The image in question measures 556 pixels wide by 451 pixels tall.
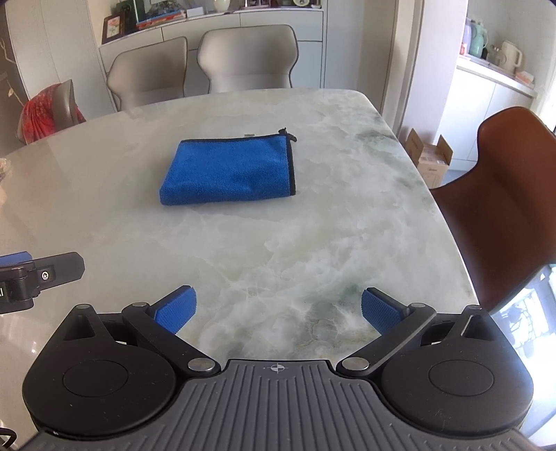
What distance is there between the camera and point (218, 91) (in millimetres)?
1066

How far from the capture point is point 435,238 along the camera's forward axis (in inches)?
12.05

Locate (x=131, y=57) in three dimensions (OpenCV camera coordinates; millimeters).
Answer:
(-708, -825, 892)

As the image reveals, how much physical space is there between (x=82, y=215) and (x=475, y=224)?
0.933 meters

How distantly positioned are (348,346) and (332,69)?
54.53 inches

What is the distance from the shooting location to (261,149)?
1.301 ft

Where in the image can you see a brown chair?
(504, 208)

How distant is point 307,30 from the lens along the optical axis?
3.326 ft

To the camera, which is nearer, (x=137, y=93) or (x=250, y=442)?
(x=250, y=442)

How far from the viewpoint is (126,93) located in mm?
995

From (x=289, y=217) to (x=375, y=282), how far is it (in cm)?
13.6

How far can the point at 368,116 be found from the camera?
52.2 centimetres

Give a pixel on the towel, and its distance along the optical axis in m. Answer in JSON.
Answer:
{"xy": [229, 172], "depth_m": 0.360}

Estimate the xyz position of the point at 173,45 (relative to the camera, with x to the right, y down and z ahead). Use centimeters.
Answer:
(-47.8, -83.2, 88.8)

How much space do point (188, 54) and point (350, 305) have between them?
133.5 centimetres

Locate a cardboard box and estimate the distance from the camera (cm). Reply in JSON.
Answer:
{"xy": [431, 156], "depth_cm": 114.8}

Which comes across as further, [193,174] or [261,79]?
[261,79]

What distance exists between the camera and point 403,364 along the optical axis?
5.3 cm

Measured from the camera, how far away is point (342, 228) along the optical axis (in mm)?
322
